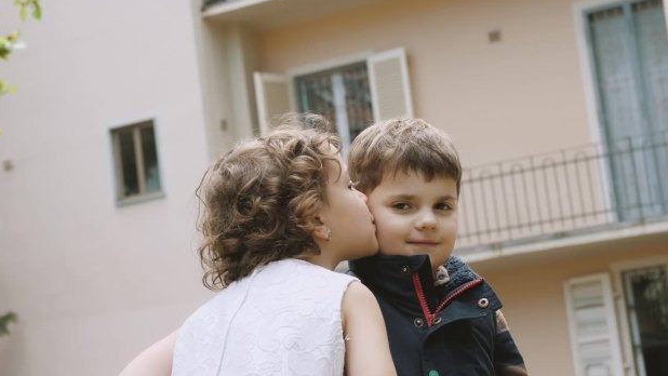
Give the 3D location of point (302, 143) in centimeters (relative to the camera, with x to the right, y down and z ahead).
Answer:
(-8, -11, 337)

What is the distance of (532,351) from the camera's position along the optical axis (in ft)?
52.7

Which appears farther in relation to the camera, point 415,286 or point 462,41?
point 462,41

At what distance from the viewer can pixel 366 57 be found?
16.9 meters

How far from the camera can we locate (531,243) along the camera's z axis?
1550 centimetres

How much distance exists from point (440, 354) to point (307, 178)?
58 centimetres

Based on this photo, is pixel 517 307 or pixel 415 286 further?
pixel 517 307

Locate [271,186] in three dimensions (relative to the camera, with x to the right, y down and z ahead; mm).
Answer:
(-143, -4, 3282)

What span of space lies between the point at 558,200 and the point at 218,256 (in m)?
12.7

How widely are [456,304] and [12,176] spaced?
50.0 feet

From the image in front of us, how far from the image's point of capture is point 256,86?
16.9 meters

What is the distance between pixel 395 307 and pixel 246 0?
13.4 m

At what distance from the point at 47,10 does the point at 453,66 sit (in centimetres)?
531

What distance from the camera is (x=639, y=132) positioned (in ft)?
50.6

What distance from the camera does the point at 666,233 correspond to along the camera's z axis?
49.6 ft

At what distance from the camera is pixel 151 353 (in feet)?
11.2

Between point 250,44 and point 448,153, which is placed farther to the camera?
point 250,44

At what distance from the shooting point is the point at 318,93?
17.3 m

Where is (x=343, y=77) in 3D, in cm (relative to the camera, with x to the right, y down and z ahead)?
(11, -133, 1712)

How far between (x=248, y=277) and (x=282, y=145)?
319 mm

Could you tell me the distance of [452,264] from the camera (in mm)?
3839
